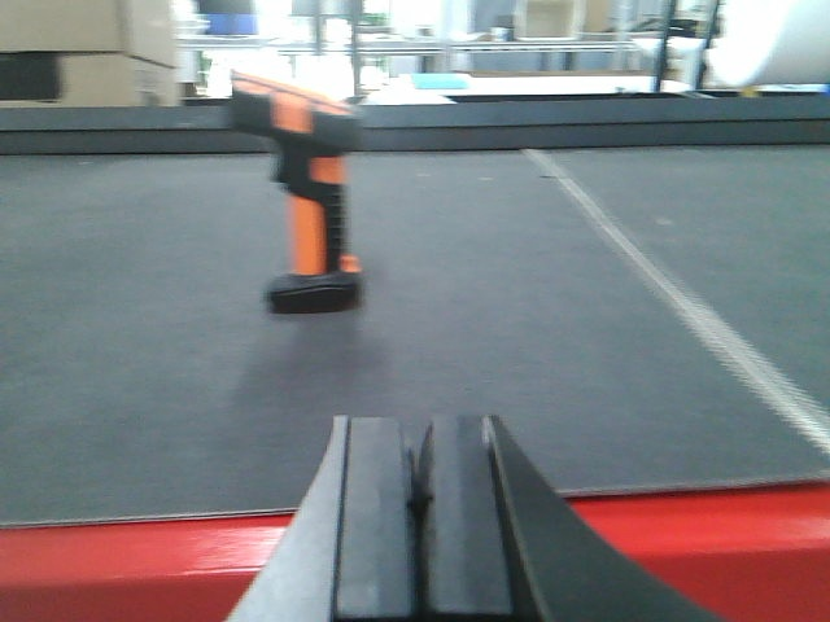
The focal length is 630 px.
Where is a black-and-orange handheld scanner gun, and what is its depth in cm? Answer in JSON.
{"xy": [315, 128], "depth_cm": 42.7}
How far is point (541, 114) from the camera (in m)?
1.069
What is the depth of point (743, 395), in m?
0.399
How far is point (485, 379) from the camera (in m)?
0.422
